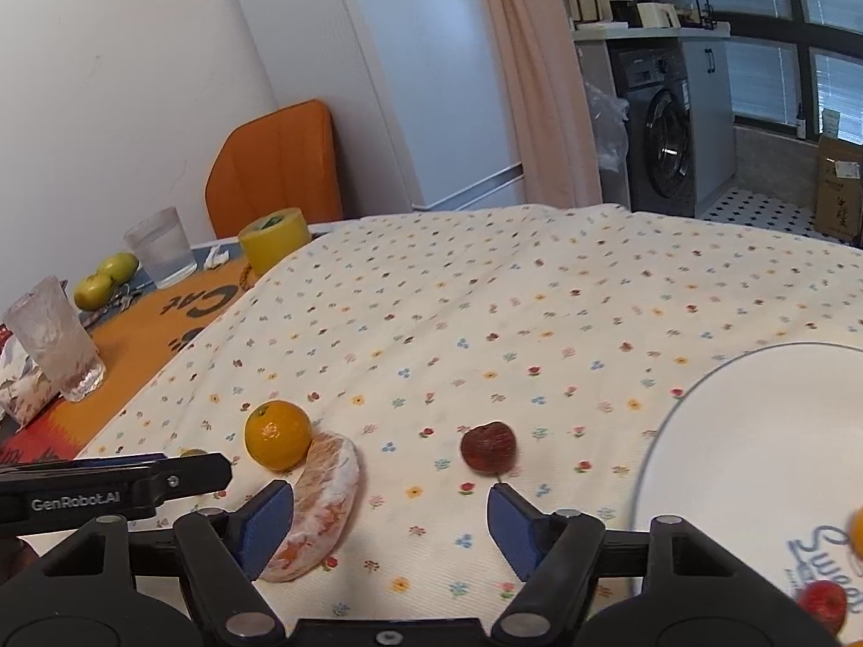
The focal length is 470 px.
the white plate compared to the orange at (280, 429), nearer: the white plate
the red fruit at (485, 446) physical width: 2.6 cm
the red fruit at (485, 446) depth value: 21.0 cm
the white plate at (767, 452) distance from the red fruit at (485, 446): 13.5 cm
